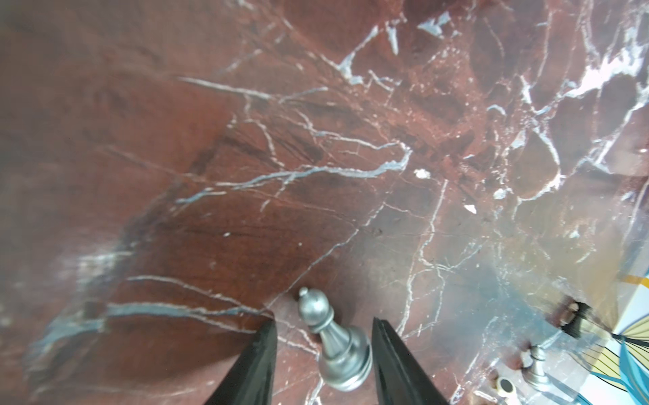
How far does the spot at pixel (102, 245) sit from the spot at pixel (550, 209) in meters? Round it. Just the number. 0.27
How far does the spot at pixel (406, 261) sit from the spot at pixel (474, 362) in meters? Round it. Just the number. 0.16
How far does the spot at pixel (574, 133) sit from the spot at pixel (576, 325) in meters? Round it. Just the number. 0.26
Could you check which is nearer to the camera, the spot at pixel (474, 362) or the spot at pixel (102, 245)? spot at pixel (102, 245)
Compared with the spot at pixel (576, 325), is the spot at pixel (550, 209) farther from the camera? No
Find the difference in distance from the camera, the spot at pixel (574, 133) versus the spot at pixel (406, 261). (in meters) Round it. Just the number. 0.04
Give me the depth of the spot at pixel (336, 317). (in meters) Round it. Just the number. 0.11
